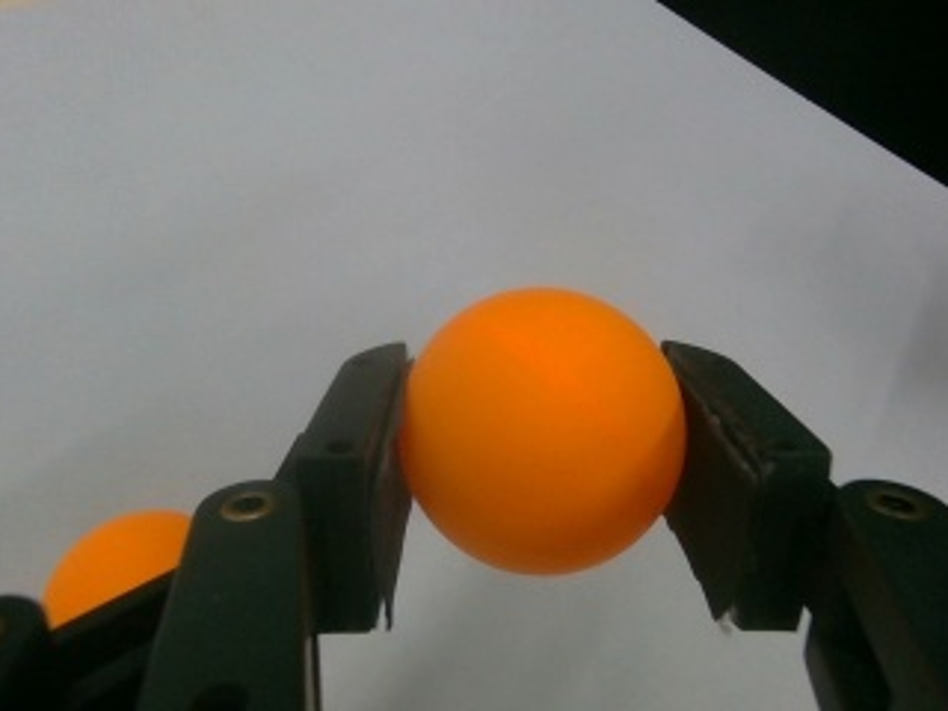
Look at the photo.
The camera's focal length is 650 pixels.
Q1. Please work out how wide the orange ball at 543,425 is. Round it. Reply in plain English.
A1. Edge to edge, the orange ball at 543,425 spans 4 centimetres.

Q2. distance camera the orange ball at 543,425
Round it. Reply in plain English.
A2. The orange ball at 543,425 lies at roughly 7 centimetres from the camera.

